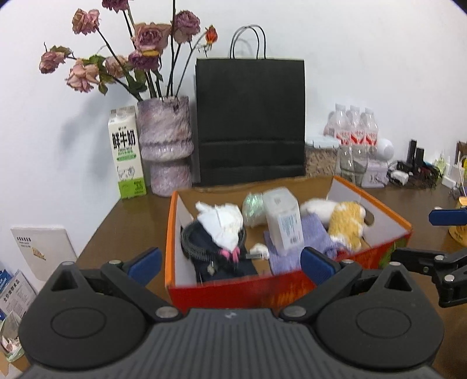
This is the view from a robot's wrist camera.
[request] How much jaw opening does the crumpled white tissue require? No need to be exact.
[reply] ~5cm
[request] Find the depth of the white rectangular plastic container. No need to be exact.
[reply] ~28cm
[request] Quick one: depth of the open orange-edged cardboard box? No need to be exact.
[reply] ~19cm
[request] Which is the more faraway one, the crumpled white tissue or the brown wooden bench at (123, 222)?
[reply] the brown wooden bench
[request] distance from the crumpled white tissue at (223, 226) to the white rectangular plastic container at (283, 223)? No need to be exact.
[reply] ~8cm
